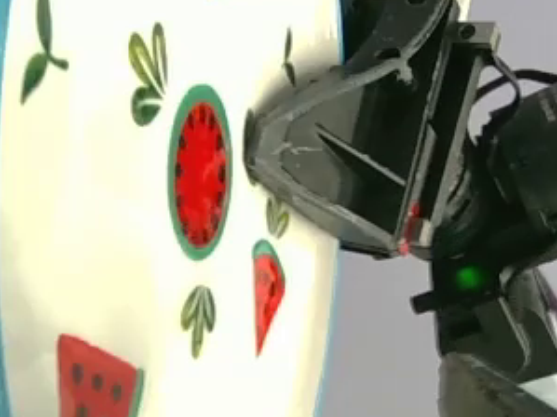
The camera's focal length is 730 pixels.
(1) what depth is the tiny green light at (x=474, y=274) at
I need it in millimetres. Return JSON.
Solution: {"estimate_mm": 359}
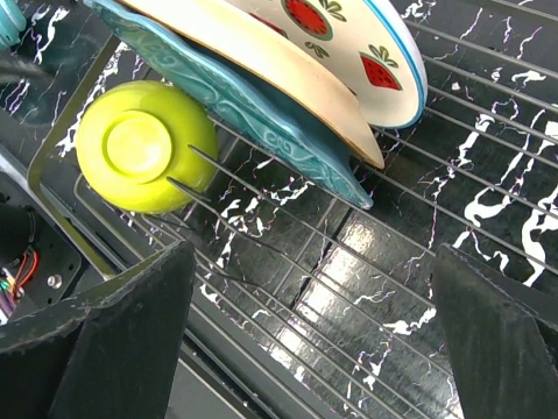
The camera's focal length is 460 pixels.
(2) what depth is the peach plate at (x=252, y=40) at
I need it in millimetres. Return JSON.
Solution: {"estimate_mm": 206}
